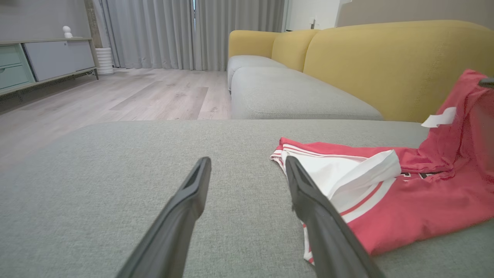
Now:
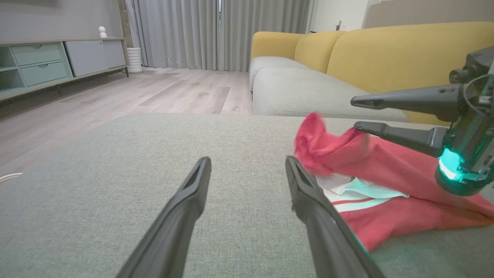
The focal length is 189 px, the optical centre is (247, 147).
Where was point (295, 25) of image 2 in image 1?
[271, 24]
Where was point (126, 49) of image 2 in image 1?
[95, 50]
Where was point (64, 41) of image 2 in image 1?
[22, 42]
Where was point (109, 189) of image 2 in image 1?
[55, 221]
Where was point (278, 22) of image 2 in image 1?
[254, 21]
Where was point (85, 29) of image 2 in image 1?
[48, 29]
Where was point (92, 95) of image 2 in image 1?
[58, 100]
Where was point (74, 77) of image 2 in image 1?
[36, 82]
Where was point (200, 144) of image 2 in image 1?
[166, 158]
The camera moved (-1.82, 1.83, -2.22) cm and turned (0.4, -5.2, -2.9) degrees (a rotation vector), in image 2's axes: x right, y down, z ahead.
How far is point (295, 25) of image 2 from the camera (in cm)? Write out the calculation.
Match in image 1: (271, 24)
Lens distortion: small
Corrected for the turn = (271, 24) rotated by (-0.4, 5.2, 2.9) degrees = (295, 26)
Disparity in y = 26 - 25 = 1 px, too small to triangulate
Estimated depth ≈ 318.7 cm
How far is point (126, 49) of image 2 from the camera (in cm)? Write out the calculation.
Match in image 1: (95, 50)
Lens distortion: too large to triangulate
Estimated depth ≈ 250.6 cm
